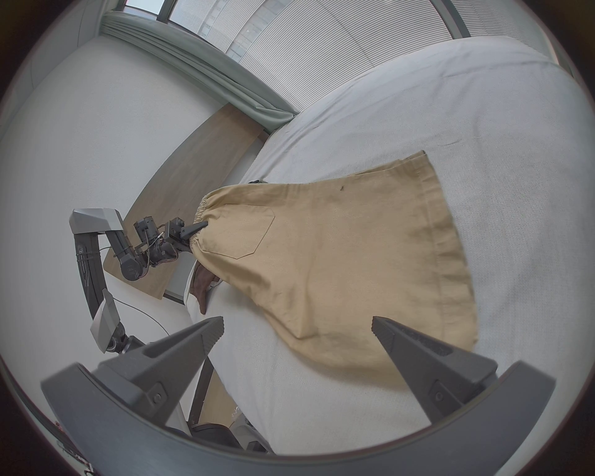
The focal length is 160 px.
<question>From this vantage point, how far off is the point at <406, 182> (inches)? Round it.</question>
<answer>About 7 inches.</answer>
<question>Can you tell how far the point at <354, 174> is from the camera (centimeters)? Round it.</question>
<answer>Its depth is about 25 centimeters.</answer>
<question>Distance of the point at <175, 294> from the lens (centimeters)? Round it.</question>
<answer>Looks like 78 centimeters.</answer>
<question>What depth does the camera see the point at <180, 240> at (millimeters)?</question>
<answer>About 306 millimeters from the camera.</answer>
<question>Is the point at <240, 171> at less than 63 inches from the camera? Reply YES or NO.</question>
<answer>YES</answer>
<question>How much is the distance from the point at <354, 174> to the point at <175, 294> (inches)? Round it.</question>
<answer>They're about 42 inches apart.</answer>
